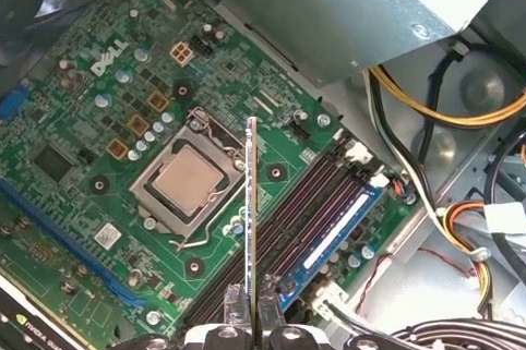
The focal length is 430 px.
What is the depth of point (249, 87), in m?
0.267
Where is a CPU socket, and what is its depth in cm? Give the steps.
Pixel: (193, 177)
Endpoints: (156, 220), (228, 133)
Span in the image = √((228 - 156)² + (220 - 133)²) = 113 px
Real span ≈ 6.8 cm
Distance = focal length × real span / span in the image = 430 × 6.8 / 113 = 25.9 cm
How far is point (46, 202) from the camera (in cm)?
25.9
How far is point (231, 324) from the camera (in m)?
0.114
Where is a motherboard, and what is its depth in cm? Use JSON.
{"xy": [88, 198], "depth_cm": 26.1}
